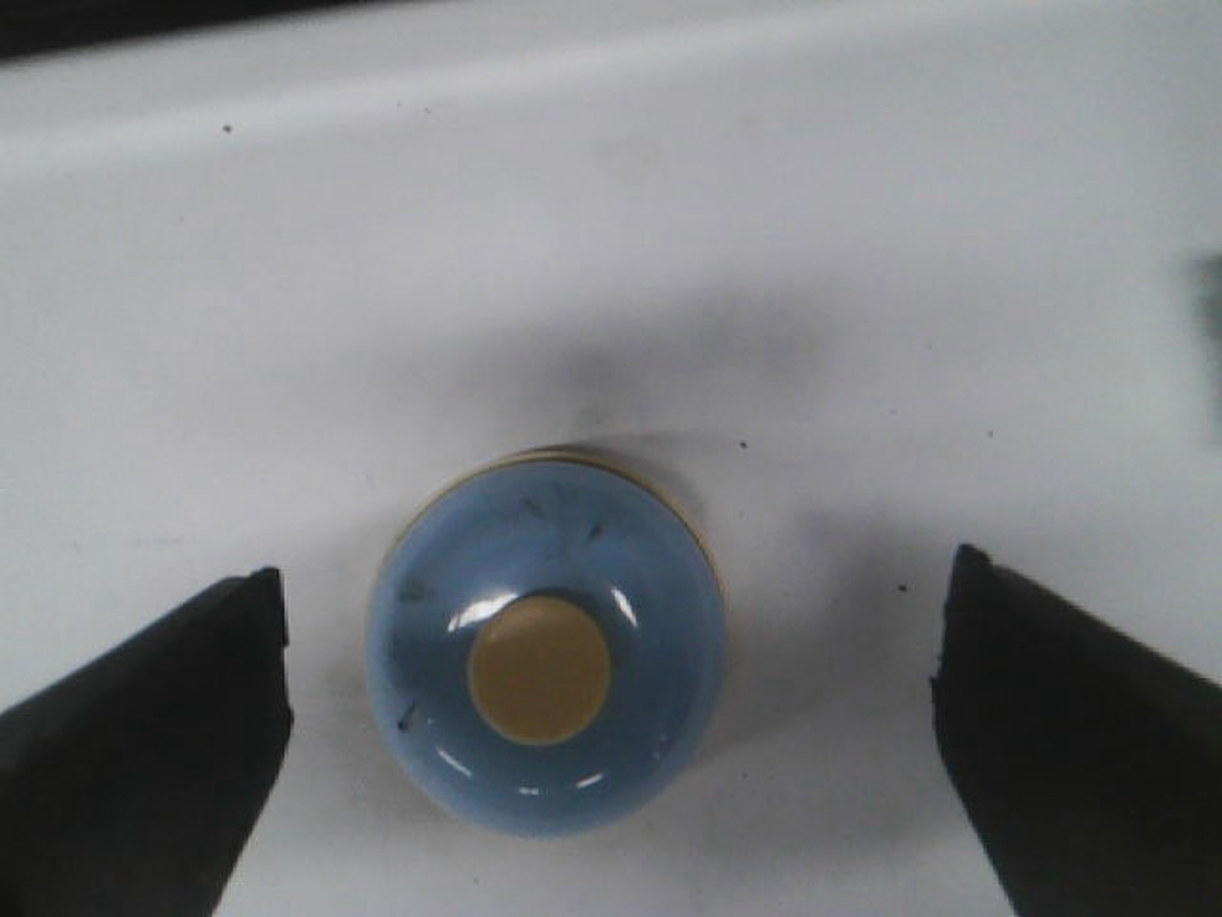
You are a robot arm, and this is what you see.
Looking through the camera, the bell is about 135 millimeters away.
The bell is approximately 56 millimeters in width.
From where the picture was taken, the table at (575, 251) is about 181 millimeters away.
